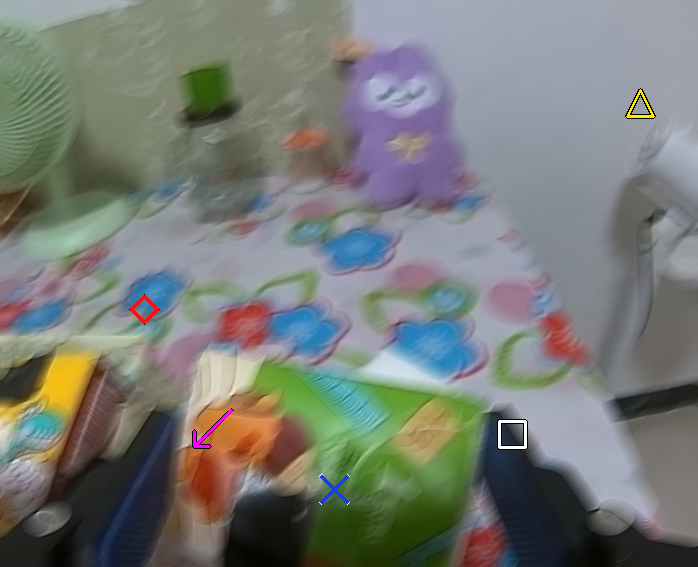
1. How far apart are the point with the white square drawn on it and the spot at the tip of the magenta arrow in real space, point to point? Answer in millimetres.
~71 millimetres
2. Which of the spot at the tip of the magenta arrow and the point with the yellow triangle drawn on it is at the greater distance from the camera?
The point with the yellow triangle drawn on it
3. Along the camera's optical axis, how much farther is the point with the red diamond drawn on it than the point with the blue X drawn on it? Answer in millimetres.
~378 millimetres
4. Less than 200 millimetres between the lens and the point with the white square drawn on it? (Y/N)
Y
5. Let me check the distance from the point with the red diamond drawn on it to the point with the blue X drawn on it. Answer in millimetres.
~428 millimetres
